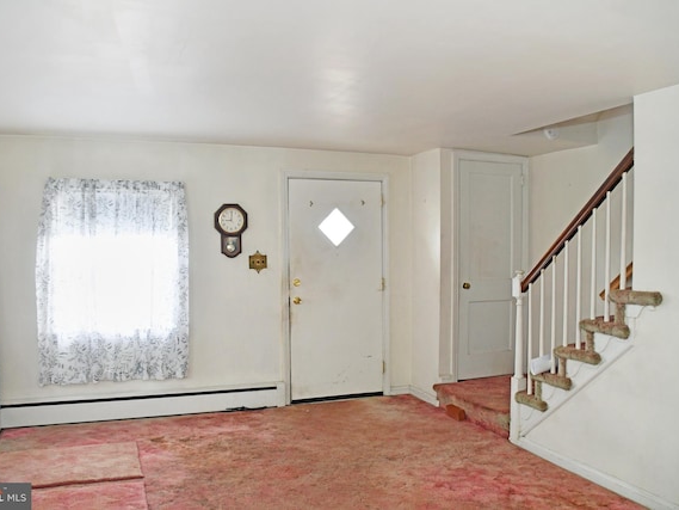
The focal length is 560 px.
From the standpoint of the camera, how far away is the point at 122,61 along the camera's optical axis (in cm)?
260

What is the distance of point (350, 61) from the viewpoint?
8.62ft

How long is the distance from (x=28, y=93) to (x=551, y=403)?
12.2ft

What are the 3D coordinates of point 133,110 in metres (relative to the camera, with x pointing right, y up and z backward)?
(-1.31, 0.92, -3.57)

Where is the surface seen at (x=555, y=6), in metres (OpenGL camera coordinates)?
(0.78, 0.90, -2.05)

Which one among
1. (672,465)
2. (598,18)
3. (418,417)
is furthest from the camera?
(418,417)

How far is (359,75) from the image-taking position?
2850 millimetres

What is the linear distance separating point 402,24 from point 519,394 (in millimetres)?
2755

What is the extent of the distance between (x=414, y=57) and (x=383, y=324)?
3206 millimetres

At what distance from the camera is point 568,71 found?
2809 millimetres

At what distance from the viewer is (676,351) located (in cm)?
299

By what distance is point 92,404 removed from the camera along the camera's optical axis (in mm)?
4547

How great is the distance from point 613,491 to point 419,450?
1225mm

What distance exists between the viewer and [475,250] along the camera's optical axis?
522cm

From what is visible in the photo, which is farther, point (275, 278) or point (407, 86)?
point (275, 278)

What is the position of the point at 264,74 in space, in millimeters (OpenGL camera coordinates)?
(-378, 905, -2828)

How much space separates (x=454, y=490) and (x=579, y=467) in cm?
84

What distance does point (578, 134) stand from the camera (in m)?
4.83

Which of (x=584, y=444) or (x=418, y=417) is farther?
(x=418, y=417)

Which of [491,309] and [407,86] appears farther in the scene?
[491,309]

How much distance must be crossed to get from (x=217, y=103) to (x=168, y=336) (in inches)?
84.7

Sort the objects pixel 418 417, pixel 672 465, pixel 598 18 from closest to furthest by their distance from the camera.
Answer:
1. pixel 598 18
2. pixel 672 465
3. pixel 418 417

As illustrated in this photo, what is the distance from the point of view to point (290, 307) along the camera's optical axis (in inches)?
200
